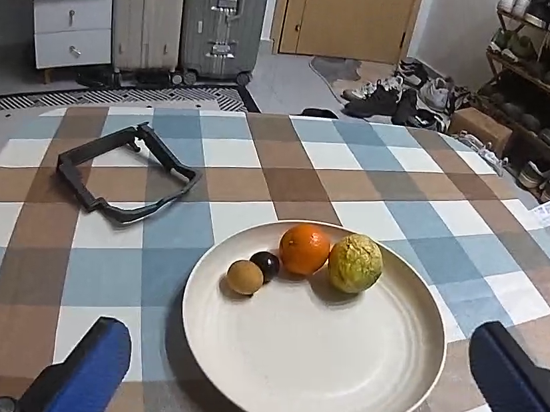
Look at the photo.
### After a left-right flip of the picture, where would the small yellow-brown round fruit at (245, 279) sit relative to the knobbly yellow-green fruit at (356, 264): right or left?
right

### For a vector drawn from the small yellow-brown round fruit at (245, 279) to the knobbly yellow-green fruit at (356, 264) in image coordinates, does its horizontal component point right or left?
right

